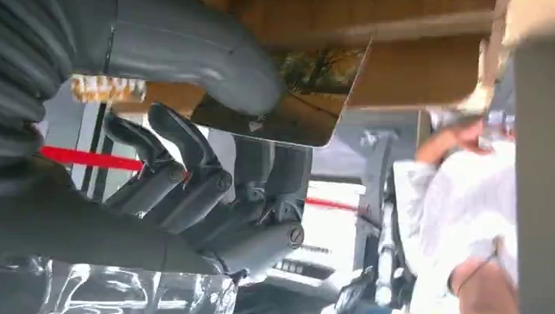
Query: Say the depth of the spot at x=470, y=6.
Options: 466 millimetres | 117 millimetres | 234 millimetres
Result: 117 millimetres
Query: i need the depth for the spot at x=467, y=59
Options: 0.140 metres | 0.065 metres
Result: 0.140 metres
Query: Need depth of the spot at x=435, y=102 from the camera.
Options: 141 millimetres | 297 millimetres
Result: 141 millimetres
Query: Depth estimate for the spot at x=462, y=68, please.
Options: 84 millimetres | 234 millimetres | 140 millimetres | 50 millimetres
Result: 140 millimetres
